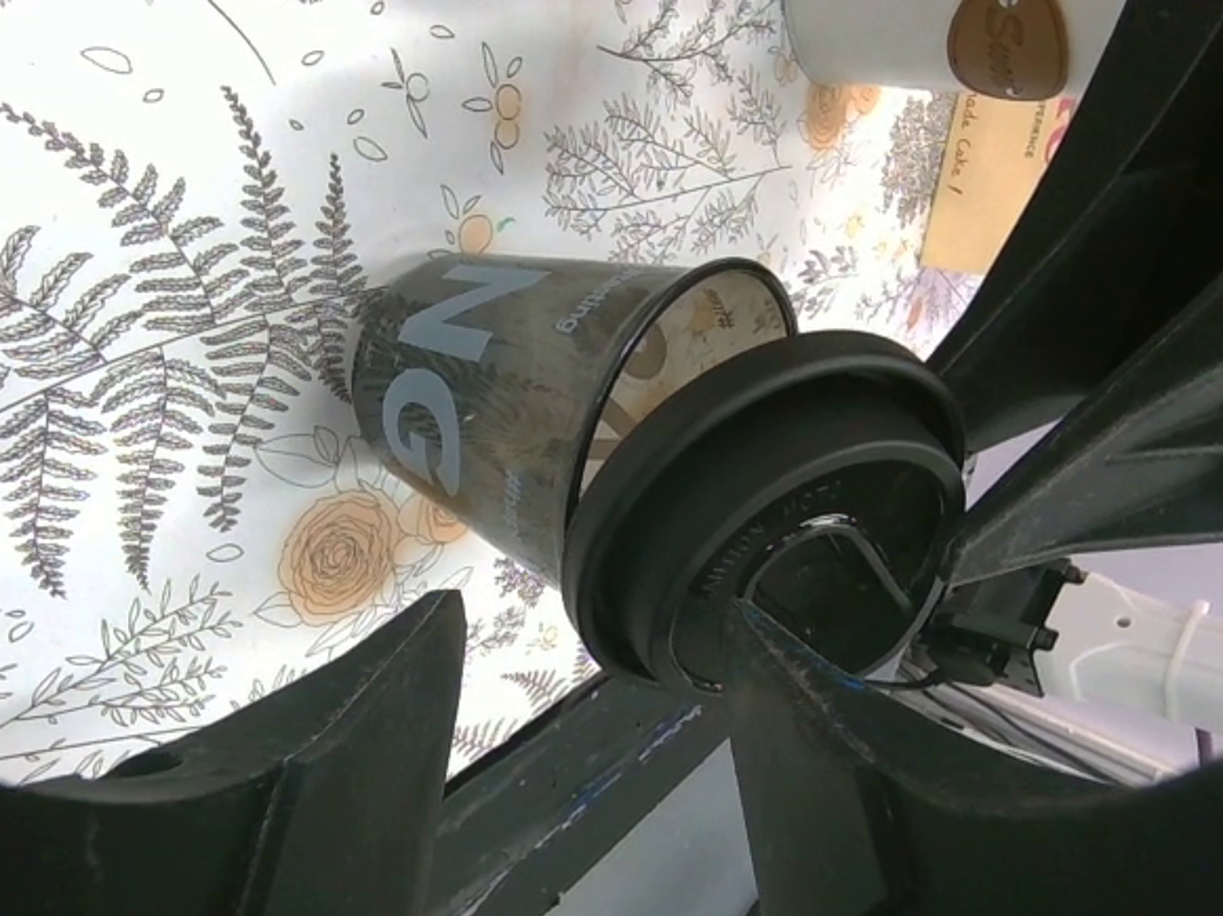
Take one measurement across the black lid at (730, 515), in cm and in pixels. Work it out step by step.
True size ≈ 7.4 cm
Edges: (567, 534), (960, 489)
Apparent size = √((960 − 567)² + (534 − 489)²) = 396 px
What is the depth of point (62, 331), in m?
0.16
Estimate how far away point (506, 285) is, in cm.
18.8
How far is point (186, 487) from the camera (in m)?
0.19
